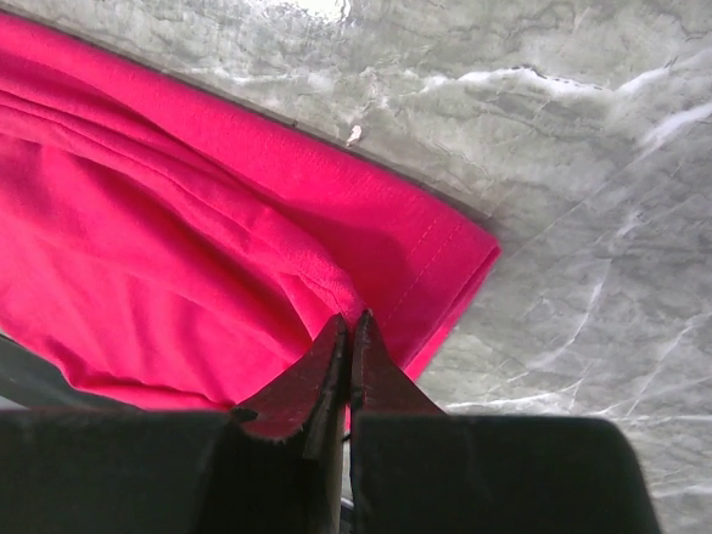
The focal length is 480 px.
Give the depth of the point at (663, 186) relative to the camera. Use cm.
approximately 13.6 centimeters

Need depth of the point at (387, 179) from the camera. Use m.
approximately 0.160 meters

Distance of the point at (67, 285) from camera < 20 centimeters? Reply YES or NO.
NO

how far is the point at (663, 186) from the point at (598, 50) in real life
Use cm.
approximately 4.5 centimeters

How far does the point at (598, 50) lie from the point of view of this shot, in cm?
approximately 11.9 centimeters

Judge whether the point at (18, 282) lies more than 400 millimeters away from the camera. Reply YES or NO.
NO

